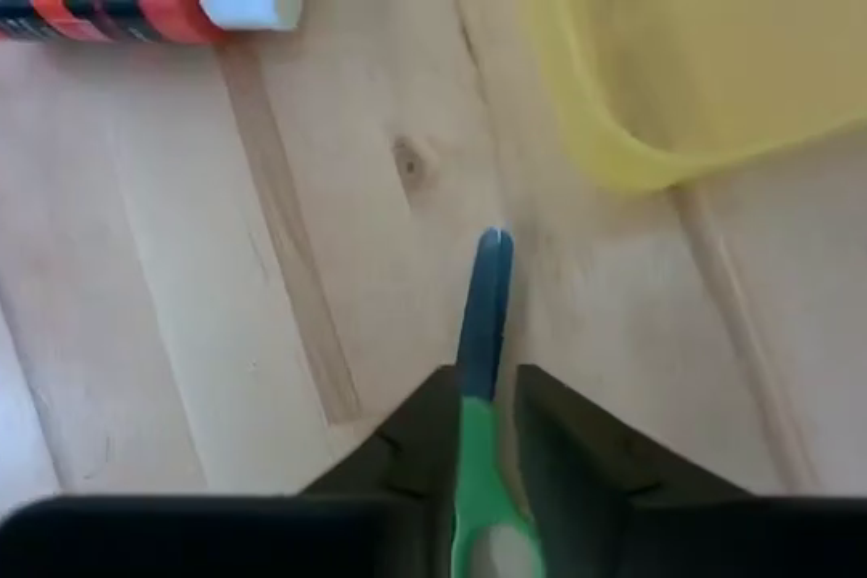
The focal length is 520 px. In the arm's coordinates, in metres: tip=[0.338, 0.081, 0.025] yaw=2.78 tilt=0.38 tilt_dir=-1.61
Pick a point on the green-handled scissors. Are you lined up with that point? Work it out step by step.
Green-handled scissors: pixel (485, 344)
Going straight down, the gripper lands at: (496, 364)
Gap right in the image ≈ -0.003 m
Gap up in the image ≈ 0.005 m
Image right, in the arm's axes = (cos(yaw), sin(yaw)) = (cos(2.78), sin(2.78)) = (-0.935, 0.354)
Image up, in the arm's axes = (-sin(yaw), cos(yaw)) = (-0.354, -0.935)
Move = gap right × image right + gap up × image up = -0.003 × (-0.935, 0.354) + 0.005 × (-0.354, -0.935) = (0.001, -0.006) m
New position = tip + move = (0.338, 0.081) + (0.001, -0.006) = (0.339, 0.075) m
Length of the move = √(0.001² + (-0.006)²) = 0.006 m
Lined up (within 0.02 m)? 0.006 < 0.02, so yes
